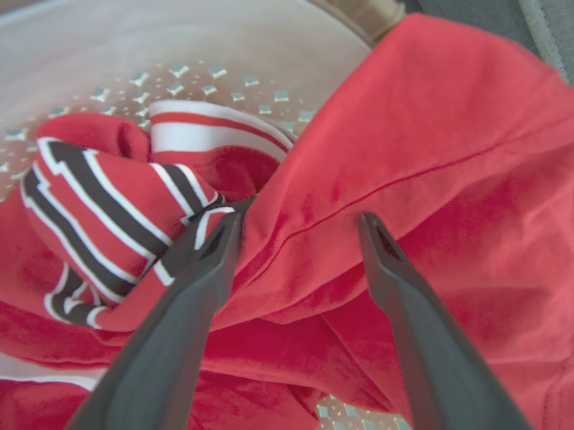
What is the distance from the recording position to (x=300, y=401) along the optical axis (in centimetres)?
17.1

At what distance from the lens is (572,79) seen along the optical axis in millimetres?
193

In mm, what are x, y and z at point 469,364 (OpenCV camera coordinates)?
(37, 31, 58)

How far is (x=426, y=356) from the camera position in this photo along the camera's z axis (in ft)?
0.207

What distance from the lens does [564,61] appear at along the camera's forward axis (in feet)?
0.621

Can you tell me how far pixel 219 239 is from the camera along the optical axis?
0.313ft

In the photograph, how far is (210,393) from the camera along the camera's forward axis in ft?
0.542

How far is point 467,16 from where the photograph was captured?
0.742 ft

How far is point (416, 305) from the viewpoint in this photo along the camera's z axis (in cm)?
7.1

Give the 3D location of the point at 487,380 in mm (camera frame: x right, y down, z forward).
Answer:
(39, 32, 55)

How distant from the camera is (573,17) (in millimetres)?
168
